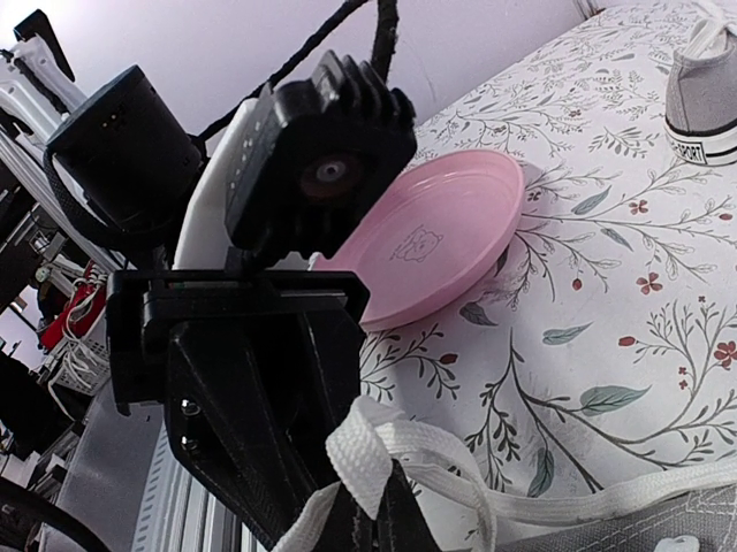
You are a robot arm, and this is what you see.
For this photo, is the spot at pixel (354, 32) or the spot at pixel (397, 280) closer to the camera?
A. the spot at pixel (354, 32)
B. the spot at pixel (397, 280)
B
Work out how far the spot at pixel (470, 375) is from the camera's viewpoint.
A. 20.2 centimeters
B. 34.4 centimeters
A
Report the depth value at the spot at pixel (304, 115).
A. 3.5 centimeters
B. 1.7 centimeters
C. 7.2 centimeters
C
